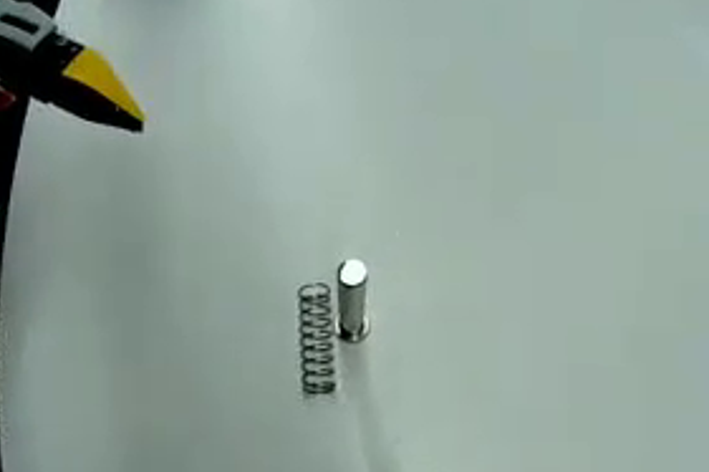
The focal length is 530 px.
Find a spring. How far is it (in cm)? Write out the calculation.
Location: (314, 301)
Edges: (316, 283), (316, 395)
Size in pixels = 395 - 283 = 112 px
Physical size ≈ 5.6 cm
Distance = focal length * physical size / size in pixels = 530 * 5.6 / 112 = 26.5 cm
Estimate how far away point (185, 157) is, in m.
0.292
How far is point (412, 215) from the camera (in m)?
0.287
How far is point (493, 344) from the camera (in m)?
0.259
